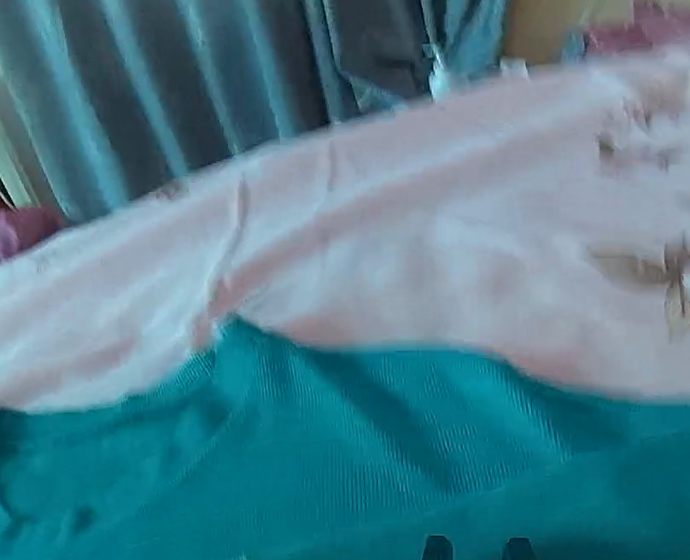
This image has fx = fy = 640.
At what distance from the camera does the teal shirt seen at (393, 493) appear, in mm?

approximately 186 millimeters

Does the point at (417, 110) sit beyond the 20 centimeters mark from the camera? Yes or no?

yes

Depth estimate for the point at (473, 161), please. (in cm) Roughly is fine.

approximately 35 centimeters

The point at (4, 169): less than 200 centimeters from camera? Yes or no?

yes

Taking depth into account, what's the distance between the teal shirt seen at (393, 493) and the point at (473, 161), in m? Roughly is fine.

approximately 0.21 meters

